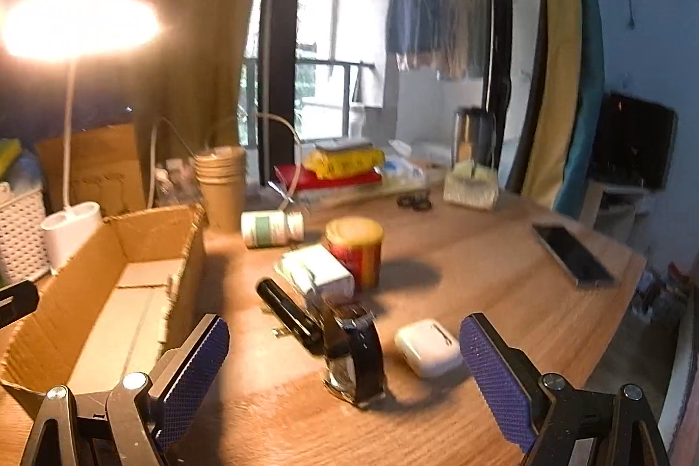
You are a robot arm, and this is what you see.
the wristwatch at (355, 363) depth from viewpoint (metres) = 0.18
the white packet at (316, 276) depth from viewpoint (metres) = 0.26
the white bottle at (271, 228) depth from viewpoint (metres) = 0.38
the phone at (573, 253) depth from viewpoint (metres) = 0.36
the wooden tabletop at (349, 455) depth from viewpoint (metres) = 0.16
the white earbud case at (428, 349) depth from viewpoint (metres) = 0.22
